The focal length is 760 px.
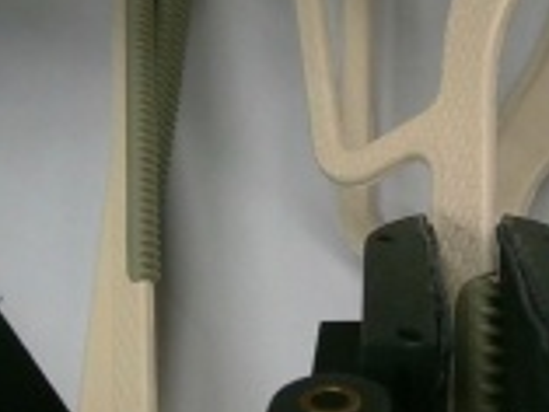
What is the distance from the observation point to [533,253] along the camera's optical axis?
0.292 ft

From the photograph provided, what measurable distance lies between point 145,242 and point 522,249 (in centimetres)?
10.7

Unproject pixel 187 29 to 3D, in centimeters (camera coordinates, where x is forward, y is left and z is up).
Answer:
(20.4, 2.2, 4.5)

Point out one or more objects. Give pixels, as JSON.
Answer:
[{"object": "hanger", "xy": [491, 109]}]

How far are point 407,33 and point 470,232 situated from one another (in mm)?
83

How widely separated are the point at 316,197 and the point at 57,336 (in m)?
0.068

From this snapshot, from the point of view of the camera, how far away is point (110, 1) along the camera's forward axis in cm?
21.9

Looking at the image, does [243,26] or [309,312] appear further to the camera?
[243,26]

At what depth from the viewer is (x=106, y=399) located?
0.559 ft

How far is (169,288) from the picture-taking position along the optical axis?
177 millimetres

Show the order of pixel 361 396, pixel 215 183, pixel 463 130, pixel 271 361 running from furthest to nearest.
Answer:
pixel 215 183
pixel 271 361
pixel 463 130
pixel 361 396

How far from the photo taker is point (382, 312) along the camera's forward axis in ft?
0.271

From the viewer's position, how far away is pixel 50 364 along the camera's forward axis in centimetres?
18.2

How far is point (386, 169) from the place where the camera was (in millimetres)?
141

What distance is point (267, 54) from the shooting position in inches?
7.51

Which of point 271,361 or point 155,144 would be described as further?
point 155,144

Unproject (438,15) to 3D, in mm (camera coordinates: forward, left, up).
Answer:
(174, -38, 44)

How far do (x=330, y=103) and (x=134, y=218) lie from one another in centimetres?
5.2
